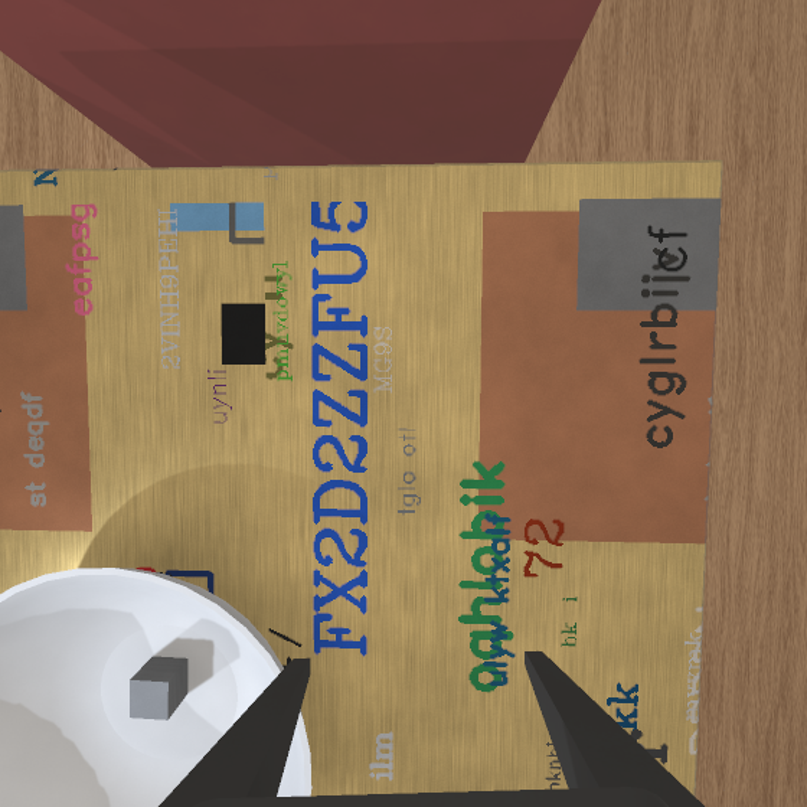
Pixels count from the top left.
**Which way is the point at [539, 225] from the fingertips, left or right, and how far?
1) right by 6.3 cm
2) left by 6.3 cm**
1

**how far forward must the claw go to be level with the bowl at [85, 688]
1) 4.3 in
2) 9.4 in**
1

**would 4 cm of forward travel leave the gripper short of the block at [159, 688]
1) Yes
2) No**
1

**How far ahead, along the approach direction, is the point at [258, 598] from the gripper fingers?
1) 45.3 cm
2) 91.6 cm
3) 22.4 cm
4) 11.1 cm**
4

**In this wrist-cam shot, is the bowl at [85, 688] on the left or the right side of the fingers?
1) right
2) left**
2

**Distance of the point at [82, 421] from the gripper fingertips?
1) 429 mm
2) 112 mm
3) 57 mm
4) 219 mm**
4

